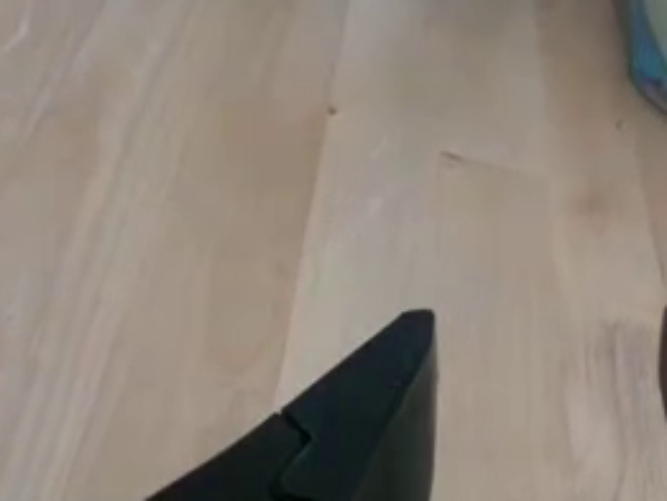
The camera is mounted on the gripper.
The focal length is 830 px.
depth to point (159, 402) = 237 millimeters
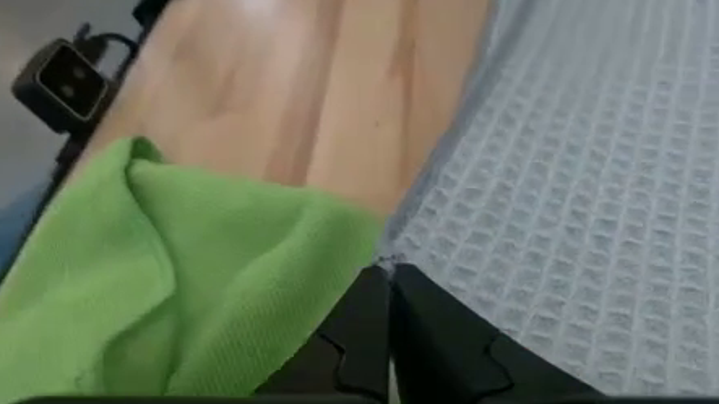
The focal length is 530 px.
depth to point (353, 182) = 225 millimeters
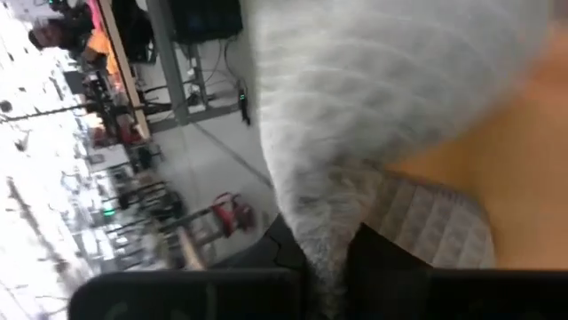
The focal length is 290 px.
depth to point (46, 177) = 4170 millimeters
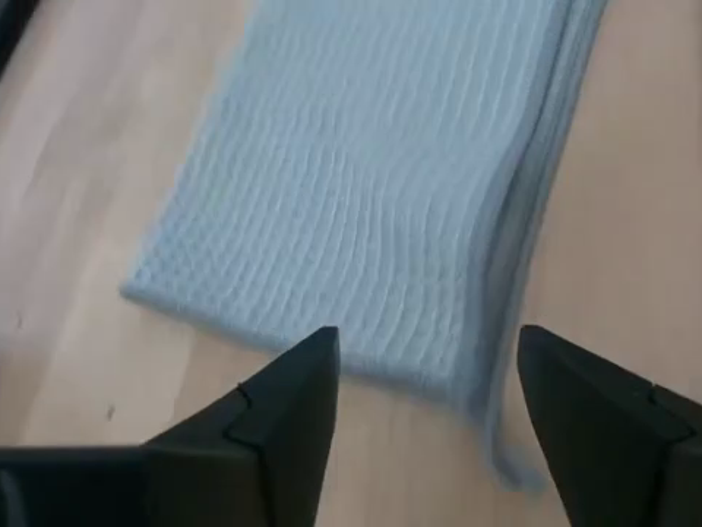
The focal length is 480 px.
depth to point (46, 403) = 243 millimeters
